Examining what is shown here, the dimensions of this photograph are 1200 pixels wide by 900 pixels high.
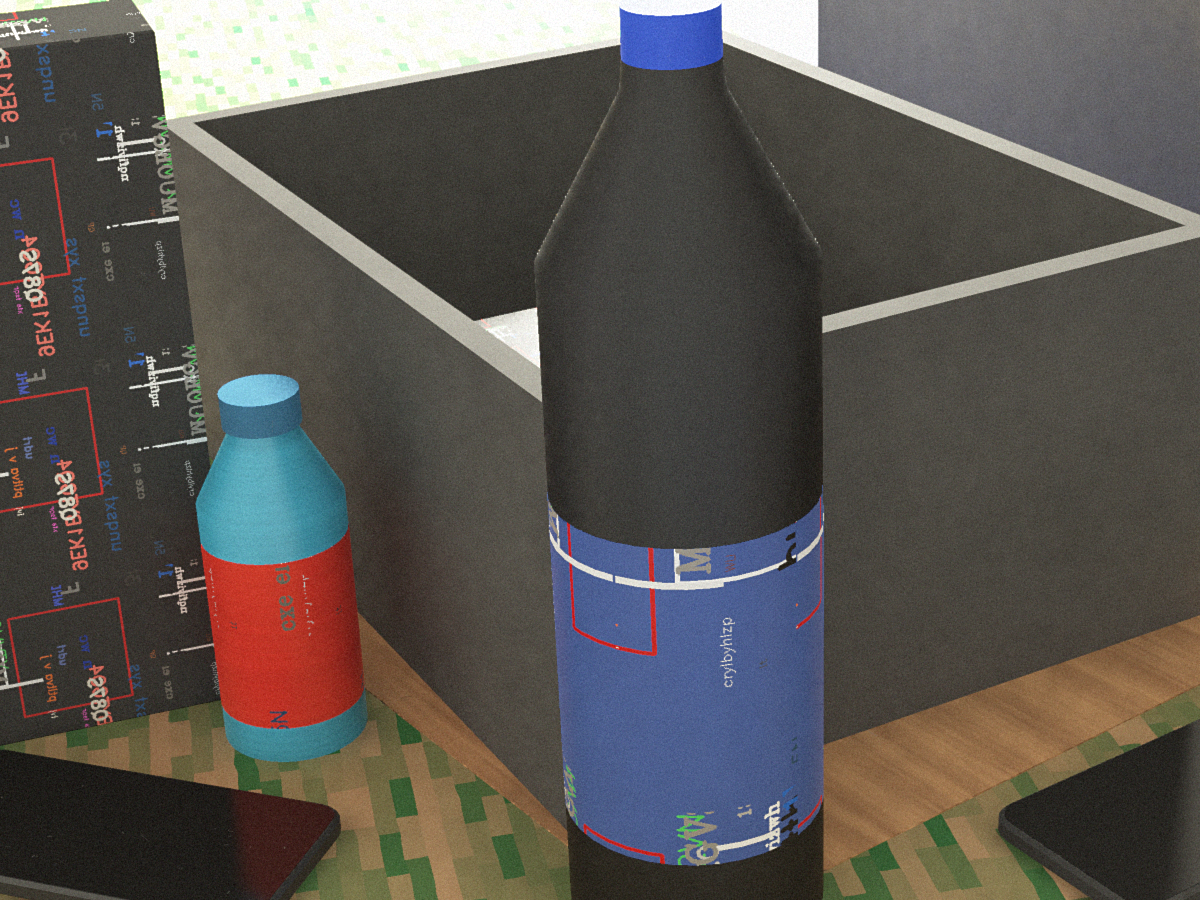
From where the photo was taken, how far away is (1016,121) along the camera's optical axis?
6.358 feet

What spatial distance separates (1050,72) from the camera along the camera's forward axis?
1.849 meters

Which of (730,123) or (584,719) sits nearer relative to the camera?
(730,123)

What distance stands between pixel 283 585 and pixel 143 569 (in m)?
0.073

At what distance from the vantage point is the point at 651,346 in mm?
659

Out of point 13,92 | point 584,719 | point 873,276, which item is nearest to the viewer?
point 584,719

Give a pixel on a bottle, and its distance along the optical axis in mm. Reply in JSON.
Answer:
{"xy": [280, 580], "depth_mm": 843}

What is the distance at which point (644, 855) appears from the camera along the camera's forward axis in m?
0.736

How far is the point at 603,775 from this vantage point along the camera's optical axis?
2.404 feet

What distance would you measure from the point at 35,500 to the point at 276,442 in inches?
3.92

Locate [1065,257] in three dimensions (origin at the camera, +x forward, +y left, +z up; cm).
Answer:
(85.6, -17.5, 7.3)

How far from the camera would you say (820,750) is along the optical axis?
75.2 cm

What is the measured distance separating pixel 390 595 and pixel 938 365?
9.97 inches

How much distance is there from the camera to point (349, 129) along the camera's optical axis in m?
1.109

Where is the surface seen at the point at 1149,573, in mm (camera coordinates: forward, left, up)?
(924, -224, -50)

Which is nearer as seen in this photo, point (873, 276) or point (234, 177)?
point (234, 177)

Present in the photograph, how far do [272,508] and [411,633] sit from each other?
11.4 cm

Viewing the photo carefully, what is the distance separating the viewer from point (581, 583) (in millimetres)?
708
